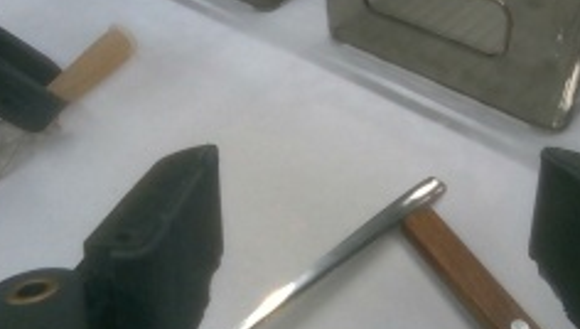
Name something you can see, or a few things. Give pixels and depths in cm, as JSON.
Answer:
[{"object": "wooden-handled utensil", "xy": [495, 313], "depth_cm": 18.2}, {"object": "tan handle", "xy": [94, 60], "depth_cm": 28.8}, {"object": "metal spoon", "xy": [325, 261], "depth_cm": 21.3}]

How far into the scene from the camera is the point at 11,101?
10.57 inches

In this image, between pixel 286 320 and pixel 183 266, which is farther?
pixel 286 320

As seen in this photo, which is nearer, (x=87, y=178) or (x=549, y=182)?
(x=549, y=182)

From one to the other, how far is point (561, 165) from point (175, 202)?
0.064 metres

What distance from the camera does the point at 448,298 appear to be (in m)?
0.199

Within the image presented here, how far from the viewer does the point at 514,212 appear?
8.73 inches

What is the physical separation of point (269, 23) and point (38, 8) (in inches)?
6.94

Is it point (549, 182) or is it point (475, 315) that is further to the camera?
point (475, 315)

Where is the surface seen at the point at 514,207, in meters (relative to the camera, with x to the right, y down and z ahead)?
(0.096, 0.018, 0.223)

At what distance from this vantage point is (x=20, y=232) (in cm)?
25.0

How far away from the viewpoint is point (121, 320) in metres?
0.070

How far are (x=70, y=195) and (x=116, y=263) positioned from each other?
210 millimetres

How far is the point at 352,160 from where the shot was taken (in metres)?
0.254

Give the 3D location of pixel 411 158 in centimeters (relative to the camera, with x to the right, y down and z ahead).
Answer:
(5.8, -0.3, 25.0)

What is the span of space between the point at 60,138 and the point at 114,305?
0.245 metres

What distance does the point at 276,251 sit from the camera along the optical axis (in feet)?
0.737

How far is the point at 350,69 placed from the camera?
30.3cm
